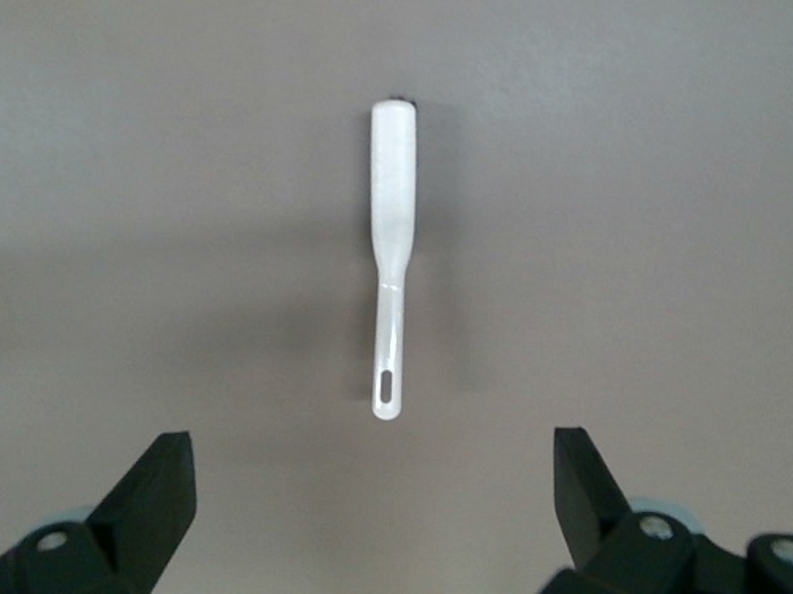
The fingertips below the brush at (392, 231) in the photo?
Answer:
yes
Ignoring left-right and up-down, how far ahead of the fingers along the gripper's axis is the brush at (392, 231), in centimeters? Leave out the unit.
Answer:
37.7
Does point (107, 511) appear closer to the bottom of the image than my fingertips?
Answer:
yes
